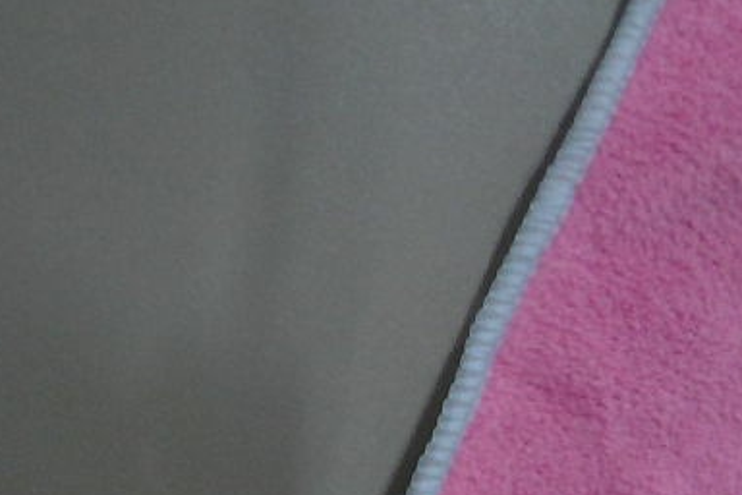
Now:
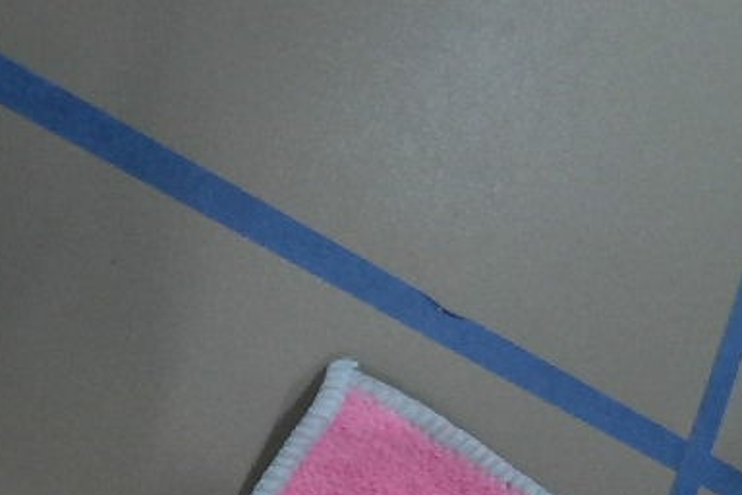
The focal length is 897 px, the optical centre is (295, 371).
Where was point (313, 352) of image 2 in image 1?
out of view
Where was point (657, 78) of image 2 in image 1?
out of view
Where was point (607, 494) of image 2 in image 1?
out of view
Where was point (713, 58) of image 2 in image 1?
out of view
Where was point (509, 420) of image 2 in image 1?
out of view
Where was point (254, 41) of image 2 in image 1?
out of view
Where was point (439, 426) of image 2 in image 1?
out of view
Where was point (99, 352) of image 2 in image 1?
out of view
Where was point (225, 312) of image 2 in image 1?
out of view
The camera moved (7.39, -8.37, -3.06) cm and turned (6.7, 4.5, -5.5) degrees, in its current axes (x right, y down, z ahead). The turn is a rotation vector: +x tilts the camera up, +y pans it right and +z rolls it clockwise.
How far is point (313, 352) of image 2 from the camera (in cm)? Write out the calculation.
In image 1: out of view, so can't triangulate
Estimated depth: about 22.7 cm
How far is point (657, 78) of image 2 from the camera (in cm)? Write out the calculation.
In image 1: out of view, so can't triangulate
Estimated depth: about 26.5 cm
